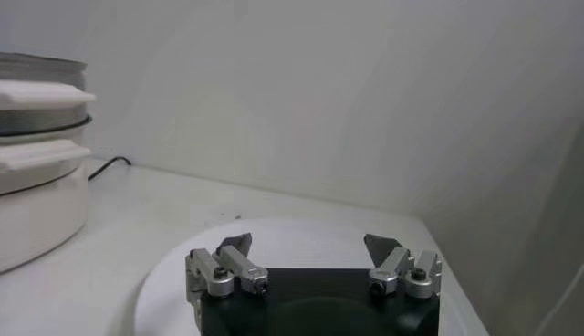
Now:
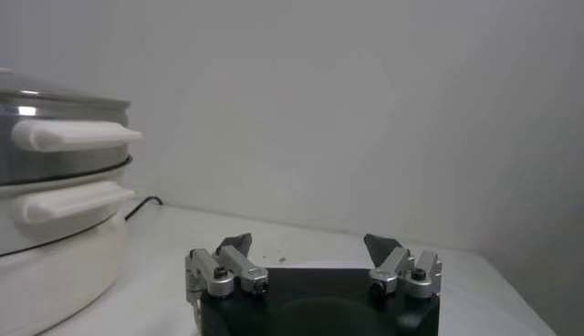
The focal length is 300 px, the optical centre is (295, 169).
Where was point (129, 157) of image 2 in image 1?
[88, 117]
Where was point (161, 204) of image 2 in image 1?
[130, 165]
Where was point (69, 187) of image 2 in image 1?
[25, 143]
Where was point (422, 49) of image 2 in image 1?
[378, 24]
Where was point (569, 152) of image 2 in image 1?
[500, 128]
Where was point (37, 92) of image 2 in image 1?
out of view
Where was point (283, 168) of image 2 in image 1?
[245, 133]
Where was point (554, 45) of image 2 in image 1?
[495, 28]
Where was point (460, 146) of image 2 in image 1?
[407, 119]
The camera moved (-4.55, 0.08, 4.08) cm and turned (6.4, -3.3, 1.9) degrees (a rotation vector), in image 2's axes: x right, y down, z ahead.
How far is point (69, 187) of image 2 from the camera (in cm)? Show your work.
Match in image 1: (25, 143)
Lens distortion: small
Without the rotation = (25, 143) rotated by (-6.4, 3.3, -1.9) degrees = (55, 185)
Parallax in x = 55 - 69 = -14 px
Pixels from centre = 55 - 295 = -240 px
Depth = (focal length × move right - pixels from centre × move ahead) / parallax = (300 × (-4.55) - (-240) × 4.08) / (-14) = (-1365 - (-979.2)) / (-14) = -385.8 / (-14) = 27.6 cm
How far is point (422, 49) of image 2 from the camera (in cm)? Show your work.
Match in image 1: (378, 24)
Lens distortion: small
Without the rotation = (378, 24) rotated by (-6.4, 3.3, -1.9) degrees = (388, 59)
Parallax in x = 388 - 422 = -34 px
Pixels from centre = 388 - 295 = 93 px
Depth = (focal length × move right - pixels from centre × move ahead) / parallax = (300 × (-4.55) - 93 × 4.08) / (-34) = (-1365 - 379.44) / (-34) = -1744.44 / (-34) = 51.3 cm
